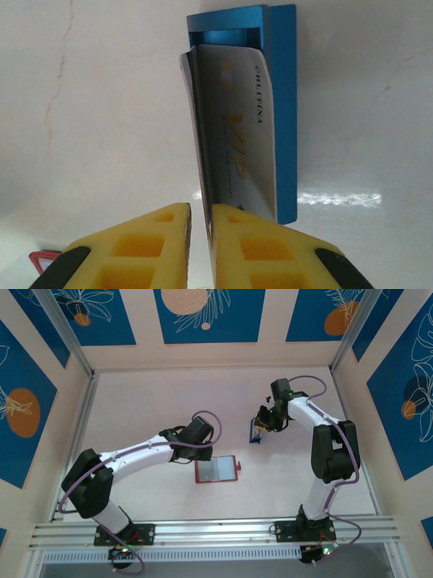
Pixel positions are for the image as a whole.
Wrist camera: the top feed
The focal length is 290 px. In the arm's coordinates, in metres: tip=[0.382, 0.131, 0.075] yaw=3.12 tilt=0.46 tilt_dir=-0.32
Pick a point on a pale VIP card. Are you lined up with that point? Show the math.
Pale VIP card: pixel (246, 135)
Going straight down, the gripper lands at: (226, 181)
Offset right in the picture ≈ 0.009 m
Offset up in the picture ≈ 0.023 m
Picture right, in the arm's axes = (cos(yaw), sin(yaw)) = (cos(3.12), sin(3.12)) = (-1.000, 0.022)
Picture up, in the arm's axes = (-sin(yaw), cos(yaw)) = (-0.022, -1.000)
Move = offset right × picture right + offset up × picture up = 0.009 × (-1.000, 0.022) + 0.023 × (-0.022, -1.000) = (-0.010, -0.023) m
New position = tip + move = (0.382, 0.131) + (-0.010, -0.023) = (0.372, 0.108) m
Distance to move = √((-0.010)² + (-0.023)²) = 0.025 m
Lined up (within 0.02 m)? 0.025 ≥ 0.02, so no
